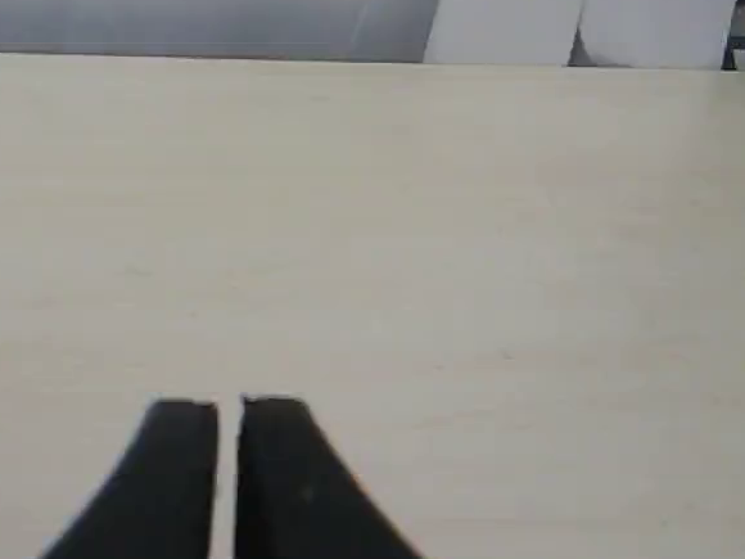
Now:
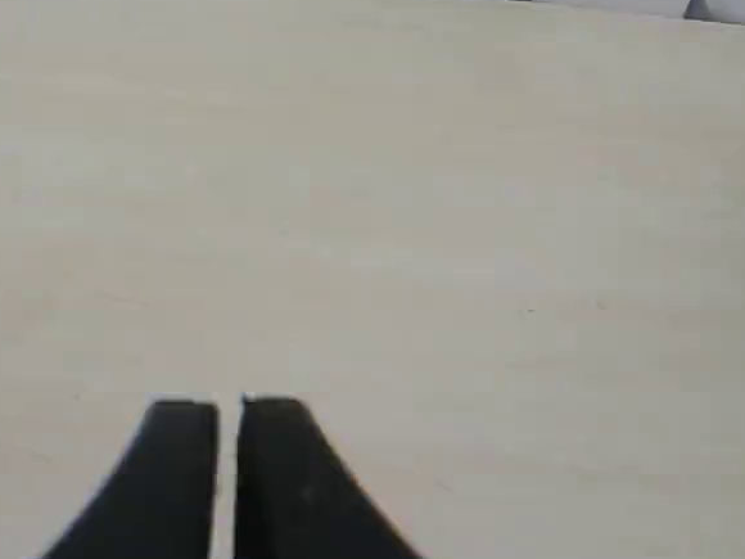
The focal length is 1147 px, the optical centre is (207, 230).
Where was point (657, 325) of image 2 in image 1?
[565, 368]
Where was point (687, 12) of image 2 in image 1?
[571, 60]
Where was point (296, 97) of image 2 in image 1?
[202, 176]
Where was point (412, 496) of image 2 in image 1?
out of view
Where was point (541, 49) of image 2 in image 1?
[436, 108]
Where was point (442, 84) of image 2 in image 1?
[343, 150]
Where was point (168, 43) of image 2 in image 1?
[73, 134]
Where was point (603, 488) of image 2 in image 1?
[524, 535]
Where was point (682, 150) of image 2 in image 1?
[577, 194]
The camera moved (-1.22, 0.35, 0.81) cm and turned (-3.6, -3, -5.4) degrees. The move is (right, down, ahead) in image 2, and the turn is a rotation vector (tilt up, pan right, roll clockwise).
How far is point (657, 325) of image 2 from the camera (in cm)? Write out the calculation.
Same point in image 1: (565, 368)
Lens distortion: small
Corrected for the turn = (565, 368) rotated by (3.6, 3, 5.4) degrees = (618, 333)
Shift in x = 618 - 657 = -39 px
Pixels from centre = 618 - 207 = 411 px
Depth = (focal length × move right - pixels from centre × move ahead) / shift = (1147 × (-1.22) - 411 × 0.81) / (-39) = (-1399.34 - 332.91) / (-39) = -1732.25 / (-39) = 44.4 cm
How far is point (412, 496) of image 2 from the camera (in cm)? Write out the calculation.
Same point in image 1: out of view, so can't triangulate
Estimated depth ≈ 35.4 cm
